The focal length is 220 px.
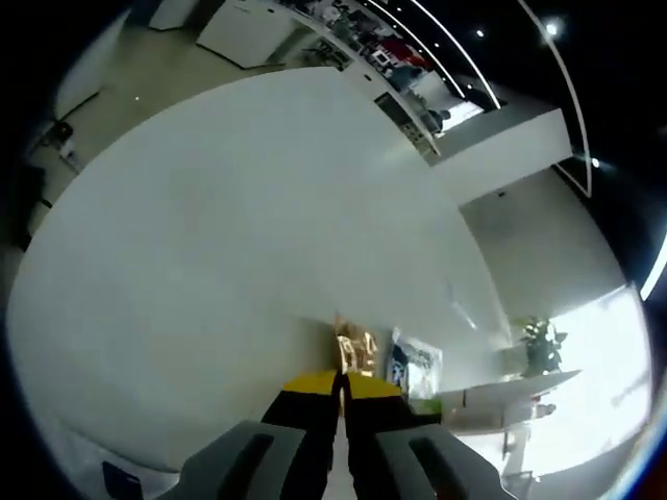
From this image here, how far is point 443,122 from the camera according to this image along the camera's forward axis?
9.389ft

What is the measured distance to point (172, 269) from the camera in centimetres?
8.3

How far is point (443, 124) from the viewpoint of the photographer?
9.293 feet

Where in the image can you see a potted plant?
[541, 344]

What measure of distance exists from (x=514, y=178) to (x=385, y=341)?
2.867 metres

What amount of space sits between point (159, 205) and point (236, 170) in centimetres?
6.0

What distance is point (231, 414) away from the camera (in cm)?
7.9

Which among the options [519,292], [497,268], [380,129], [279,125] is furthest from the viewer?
[497,268]

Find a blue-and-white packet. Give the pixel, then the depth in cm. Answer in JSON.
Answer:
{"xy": [415, 366], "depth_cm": 19.8}

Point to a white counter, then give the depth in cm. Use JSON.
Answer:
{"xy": [229, 229], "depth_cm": 11.3}

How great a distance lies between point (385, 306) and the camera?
194 millimetres

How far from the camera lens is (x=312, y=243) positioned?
6.18 inches

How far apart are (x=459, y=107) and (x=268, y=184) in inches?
223.14

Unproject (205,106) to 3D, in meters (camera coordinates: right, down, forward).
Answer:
(-0.115, -0.138, 0.117)

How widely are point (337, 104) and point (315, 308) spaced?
361 mm

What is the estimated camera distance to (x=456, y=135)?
2.019 metres

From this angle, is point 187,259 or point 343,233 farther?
point 343,233

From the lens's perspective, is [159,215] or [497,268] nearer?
[159,215]

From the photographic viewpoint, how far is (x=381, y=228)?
9.46 inches

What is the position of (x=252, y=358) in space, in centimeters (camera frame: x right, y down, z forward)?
(-4.6, 4.4, 9.9)
